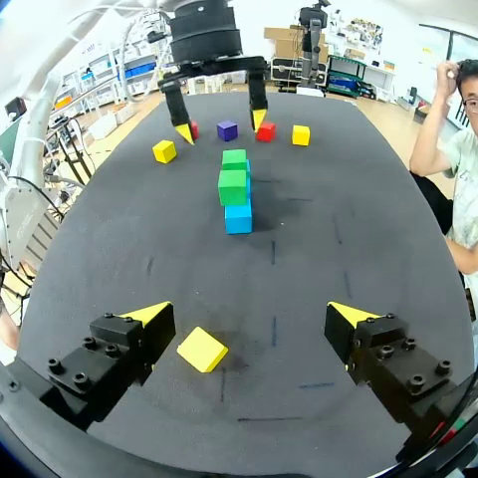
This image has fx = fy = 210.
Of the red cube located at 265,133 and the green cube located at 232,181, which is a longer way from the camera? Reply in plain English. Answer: Of the red cube located at 265,133 and the green cube located at 232,181, the camera is farther from the red cube.
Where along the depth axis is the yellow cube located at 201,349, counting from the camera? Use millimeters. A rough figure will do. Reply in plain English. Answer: The camera is separated from the yellow cube located at 201,349 by 147 mm.
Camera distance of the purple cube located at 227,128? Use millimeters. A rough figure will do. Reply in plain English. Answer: The depth at the purple cube located at 227,128 is 367 mm.
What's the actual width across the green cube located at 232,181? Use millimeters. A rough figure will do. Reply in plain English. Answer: The breadth of the green cube located at 232,181 is about 30 mm.
